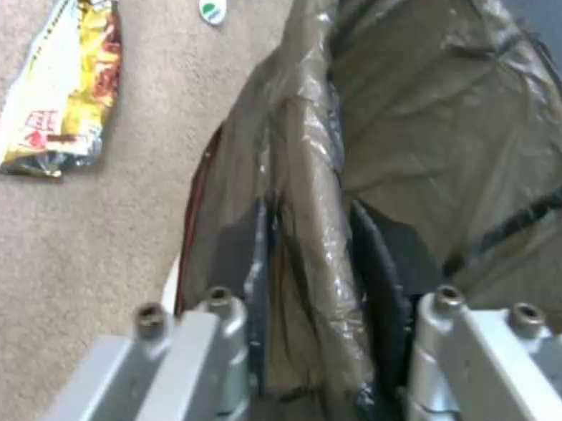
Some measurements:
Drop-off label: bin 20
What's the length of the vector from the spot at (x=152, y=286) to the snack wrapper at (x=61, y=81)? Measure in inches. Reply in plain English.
Measured point to point, the spot at (x=152, y=286) and the snack wrapper at (x=61, y=81) are 5.7 inches apart.
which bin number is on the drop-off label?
Bin 20
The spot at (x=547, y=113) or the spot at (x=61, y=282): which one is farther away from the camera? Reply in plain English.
Comparing how far the spot at (x=547, y=113) and the spot at (x=61, y=282) are from the camera, the farther is the spot at (x=61, y=282).
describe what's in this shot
A two-fingered gripper is at the edge of a dark plastic bag, with a colorful snack wrapper and a small white and green item on a beige-grey floor.
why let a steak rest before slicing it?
Resting helps the meat hold on to its juices when you cut it.
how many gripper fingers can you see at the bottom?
There are two gripper fingers.
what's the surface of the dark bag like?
It's shiny and wrinkled.
